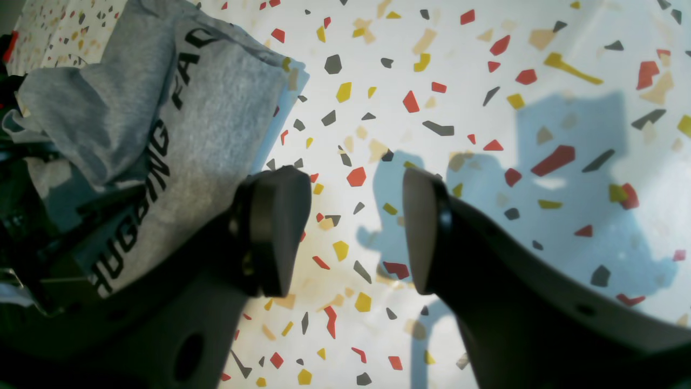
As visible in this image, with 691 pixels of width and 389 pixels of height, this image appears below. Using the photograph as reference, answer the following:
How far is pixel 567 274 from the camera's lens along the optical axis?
0.546 ft

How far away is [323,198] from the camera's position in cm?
22.1

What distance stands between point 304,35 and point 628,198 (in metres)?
0.241

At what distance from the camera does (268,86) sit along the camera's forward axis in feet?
0.738

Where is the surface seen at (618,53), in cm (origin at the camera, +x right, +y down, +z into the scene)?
(15.7, -8.1, 16.8)

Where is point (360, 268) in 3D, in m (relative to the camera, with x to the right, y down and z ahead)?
(0.011, 0.051, 0.208)

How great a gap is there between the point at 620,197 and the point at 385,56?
167 millimetres

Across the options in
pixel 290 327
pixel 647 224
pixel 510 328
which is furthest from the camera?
pixel 290 327

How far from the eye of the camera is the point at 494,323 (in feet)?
0.226

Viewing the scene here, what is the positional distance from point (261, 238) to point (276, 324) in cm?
17.6

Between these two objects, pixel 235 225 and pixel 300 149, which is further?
pixel 300 149

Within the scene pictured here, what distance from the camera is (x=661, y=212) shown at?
0.155 metres

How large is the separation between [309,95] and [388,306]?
16.6cm

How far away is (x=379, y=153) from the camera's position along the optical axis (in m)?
0.210

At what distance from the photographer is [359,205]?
0.694 feet

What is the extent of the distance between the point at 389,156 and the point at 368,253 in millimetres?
69

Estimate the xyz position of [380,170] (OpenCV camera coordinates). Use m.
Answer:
(0.025, -0.017, 0.208)

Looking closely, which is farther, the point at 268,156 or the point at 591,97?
the point at 268,156

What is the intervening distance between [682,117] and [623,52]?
0.154 ft

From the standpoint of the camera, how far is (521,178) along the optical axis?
17.9 centimetres

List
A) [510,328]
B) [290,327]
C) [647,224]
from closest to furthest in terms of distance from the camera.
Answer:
[510,328] → [647,224] → [290,327]

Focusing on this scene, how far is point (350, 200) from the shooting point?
0.702 feet
